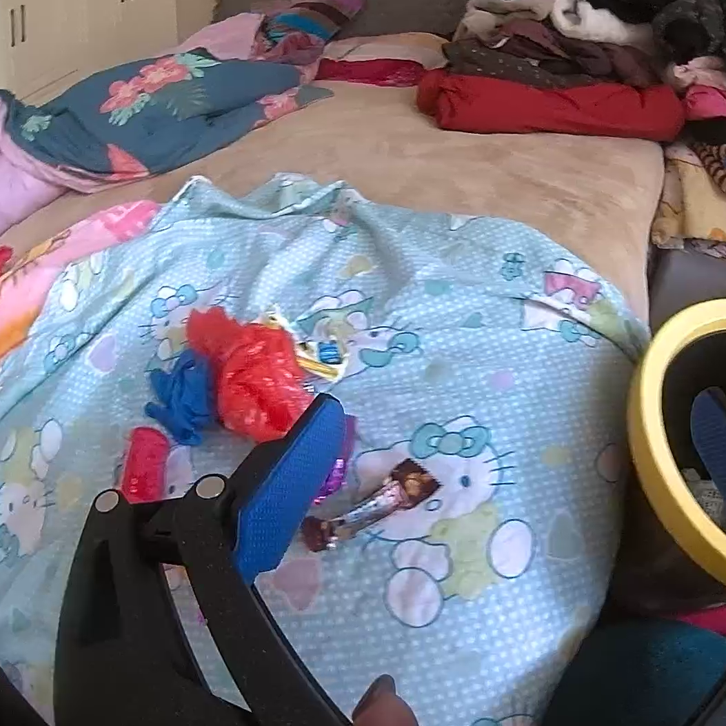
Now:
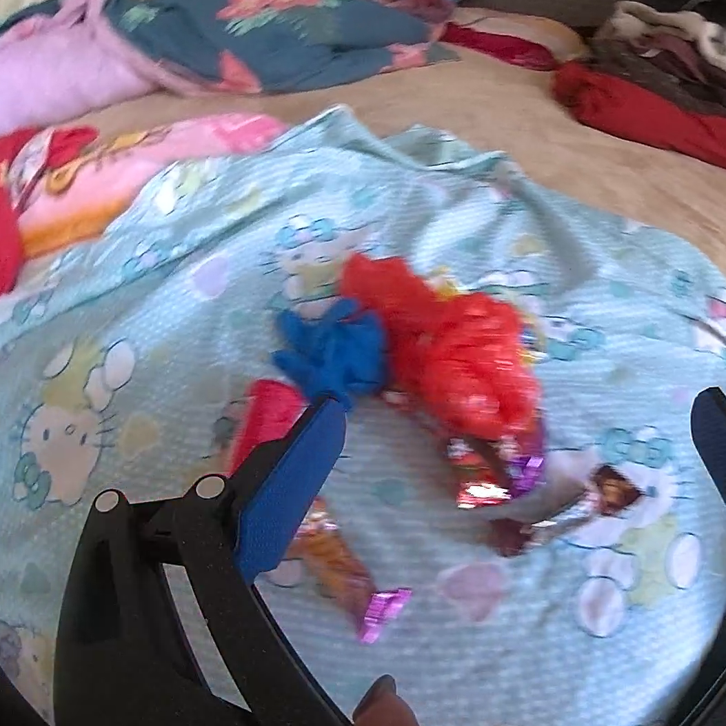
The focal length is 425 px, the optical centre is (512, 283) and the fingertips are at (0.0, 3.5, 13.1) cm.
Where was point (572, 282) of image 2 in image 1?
[393, 291]
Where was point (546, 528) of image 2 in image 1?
[344, 524]
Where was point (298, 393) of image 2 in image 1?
[162, 434]
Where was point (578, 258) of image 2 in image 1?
[398, 267]
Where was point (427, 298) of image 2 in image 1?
[233, 336]
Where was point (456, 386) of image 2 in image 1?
[239, 406]
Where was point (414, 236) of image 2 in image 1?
[254, 282]
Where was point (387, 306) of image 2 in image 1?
[212, 350]
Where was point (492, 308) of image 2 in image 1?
[259, 334]
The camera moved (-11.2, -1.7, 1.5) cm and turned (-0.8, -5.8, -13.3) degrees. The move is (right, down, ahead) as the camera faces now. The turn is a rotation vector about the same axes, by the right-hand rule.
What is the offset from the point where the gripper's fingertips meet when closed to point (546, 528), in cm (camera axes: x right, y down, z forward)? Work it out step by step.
Same point in image 1: (344, 524)
Lens distortion: too large to triangulate
Depth by eye ≈ 18.1 cm
Right of the camera ≈ 1.6 cm
Down from the camera ≈ 11.9 cm
From the fingertips = (right, down, depth) − fingertips = (1.6, 11.9, 18.1) − (0.0, 3.5, 13.1) = (1.6, 8.4, 5.0) cm
Would closing now pinch that exact spot? no
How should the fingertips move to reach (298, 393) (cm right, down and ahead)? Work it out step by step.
Same point in image 1: (162, 434)
Lens distortion: too large to triangulate
Depth by eye ≈ 20.9 cm
Right of the camera ≈ -11.9 cm
Down from the camera ≈ 6.1 cm
From the fingertips = (right, down, depth) − fingertips = (-11.9, 6.1, 20.9) − (0.0, 3.5, 13.1) = (-11.9, 2.6, 7.8) cm
Would closing now pinch that exact spot? no
